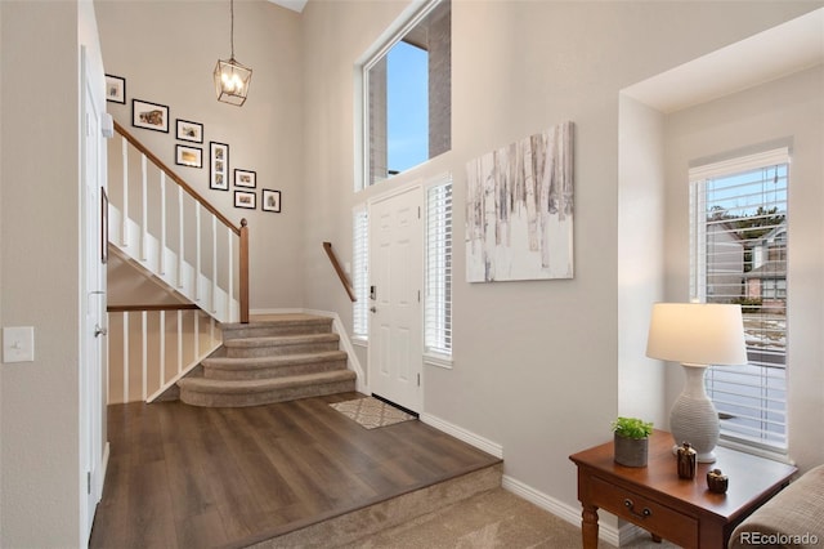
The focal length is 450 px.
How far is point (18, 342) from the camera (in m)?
1.585
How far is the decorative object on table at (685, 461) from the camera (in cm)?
171.9
